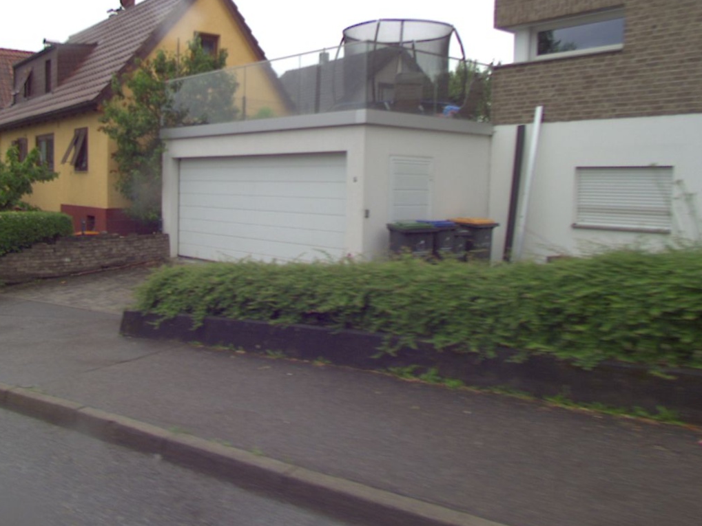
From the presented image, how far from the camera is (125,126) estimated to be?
47.3ft

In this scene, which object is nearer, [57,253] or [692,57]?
[692,57]

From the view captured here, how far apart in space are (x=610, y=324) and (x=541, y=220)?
7381 mm

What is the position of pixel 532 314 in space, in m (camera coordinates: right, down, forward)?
(1.31, 0.36, 5.39)

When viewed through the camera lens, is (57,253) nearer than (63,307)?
No

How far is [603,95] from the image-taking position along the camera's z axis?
37.6 ft

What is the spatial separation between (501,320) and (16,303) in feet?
26.5

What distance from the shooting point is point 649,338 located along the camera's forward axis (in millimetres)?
5078

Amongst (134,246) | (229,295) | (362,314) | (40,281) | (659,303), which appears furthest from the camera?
(134,246)

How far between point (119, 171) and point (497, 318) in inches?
495

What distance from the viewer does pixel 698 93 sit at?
415 inches

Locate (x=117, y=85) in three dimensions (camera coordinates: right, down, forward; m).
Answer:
(-5.42, -4.02, 15.16)

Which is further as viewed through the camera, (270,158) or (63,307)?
(270,158)

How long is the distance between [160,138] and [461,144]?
6.42 meters

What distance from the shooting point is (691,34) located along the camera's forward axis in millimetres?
10597

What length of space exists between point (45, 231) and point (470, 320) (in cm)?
982

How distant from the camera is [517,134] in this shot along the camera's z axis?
1249 cm

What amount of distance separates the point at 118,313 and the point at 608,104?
26.8ft

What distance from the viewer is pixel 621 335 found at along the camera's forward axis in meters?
5.19

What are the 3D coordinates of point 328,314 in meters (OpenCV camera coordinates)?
(-0.24, 0.47, 6.69)

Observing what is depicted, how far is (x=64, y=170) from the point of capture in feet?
58.5

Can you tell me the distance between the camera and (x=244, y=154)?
1252 centimetres

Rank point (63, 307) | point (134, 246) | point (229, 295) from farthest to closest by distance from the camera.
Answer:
1. point (134, 246)
2. point (63, 307)
3. point (229, 295)
